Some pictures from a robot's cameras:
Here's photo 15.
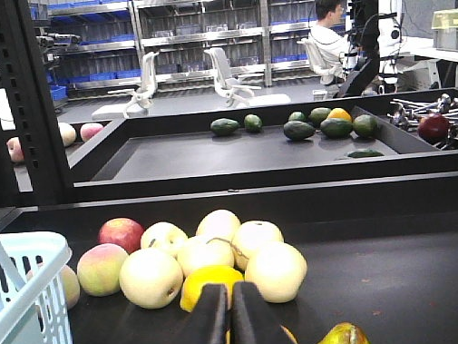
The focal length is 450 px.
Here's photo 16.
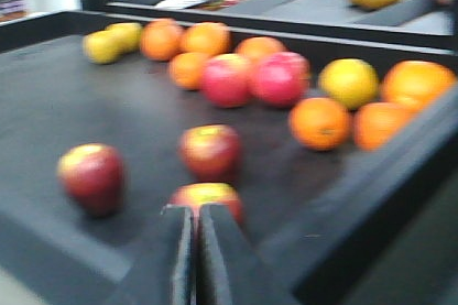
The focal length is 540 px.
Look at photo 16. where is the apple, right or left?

left

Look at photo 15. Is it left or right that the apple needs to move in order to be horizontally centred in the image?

right

